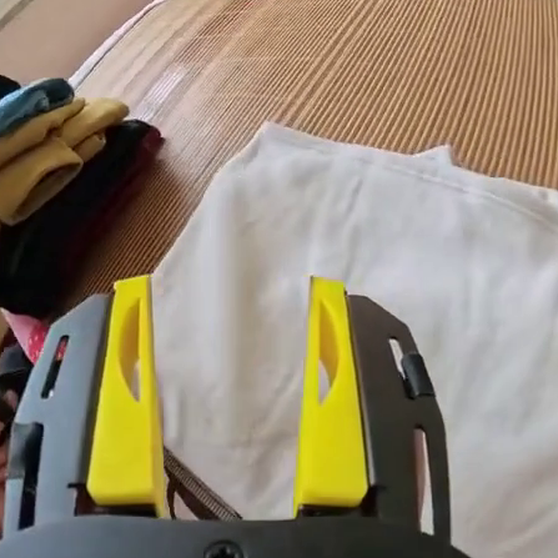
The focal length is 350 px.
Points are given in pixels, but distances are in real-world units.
> How far is the spot at pixel (186, 398) located from the spot at pixel (275, 38)? Roughly is fine. Reply in plain English.
630 millimeters
> Say the depth of the spot at pixel (488, 542). Roughly is fine. Reply in plain English.
Its depth is about 201 millimeters.
> what depth is the spot at pixel (186, 398) at
Roughly is fine. Reply in plain English.
334 millimeters, roughly.
> Estimate the distance between the camera and the spot at pixel (435, 28). Roughly is fine. Reply in plain English.
The depth is 451 millimeters.
> Which one is more distant from the lens: the spot at pixel (356, 222) or the spot at pixel (35, 8)? Reply in plain English.
The spot at pixel (35, 8).
